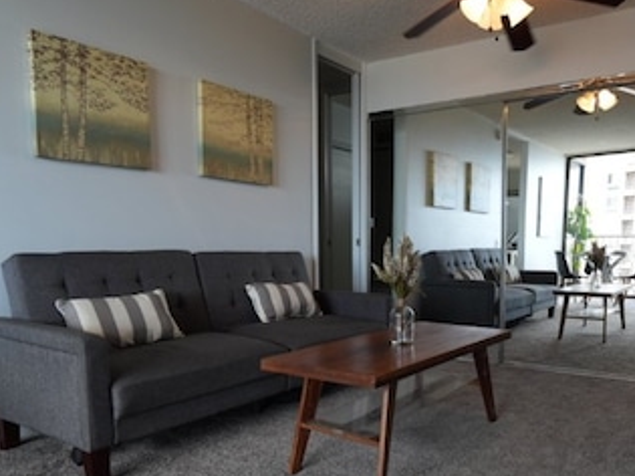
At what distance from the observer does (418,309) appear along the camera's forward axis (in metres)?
4.64

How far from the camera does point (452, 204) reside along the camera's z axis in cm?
495

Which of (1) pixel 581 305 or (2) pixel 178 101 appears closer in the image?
(2) pixel 178 101

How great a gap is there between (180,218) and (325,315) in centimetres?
106

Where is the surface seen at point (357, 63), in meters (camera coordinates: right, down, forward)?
(0.39, -1.44, 4.82)

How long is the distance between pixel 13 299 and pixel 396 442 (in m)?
1.79

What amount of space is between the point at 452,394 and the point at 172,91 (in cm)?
241

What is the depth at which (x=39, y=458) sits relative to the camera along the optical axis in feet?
8.20

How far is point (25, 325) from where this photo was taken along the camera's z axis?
240 centimetres

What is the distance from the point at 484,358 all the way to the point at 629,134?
2.41m

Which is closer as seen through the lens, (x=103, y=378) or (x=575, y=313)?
(x=103, y=378)

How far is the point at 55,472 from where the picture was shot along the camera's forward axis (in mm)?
2330

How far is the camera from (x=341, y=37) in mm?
4327

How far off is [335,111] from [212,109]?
1940mm

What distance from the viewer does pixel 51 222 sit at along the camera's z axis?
9.80 ft

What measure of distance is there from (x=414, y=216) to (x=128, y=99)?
2.51 meters

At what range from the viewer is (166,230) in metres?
3.46

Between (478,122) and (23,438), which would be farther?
(478,122)

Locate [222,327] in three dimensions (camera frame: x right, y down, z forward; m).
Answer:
(-0.51, 0.53, 3.32)

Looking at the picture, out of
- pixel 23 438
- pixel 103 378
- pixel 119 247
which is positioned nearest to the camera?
pixel 103 378

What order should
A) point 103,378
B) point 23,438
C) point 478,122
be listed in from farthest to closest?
1. point 478,122
2. point 23,438
3. point 103,378

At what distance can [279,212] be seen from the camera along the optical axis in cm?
411

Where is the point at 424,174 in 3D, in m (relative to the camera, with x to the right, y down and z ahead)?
(0.97, -0.55, 4.87)
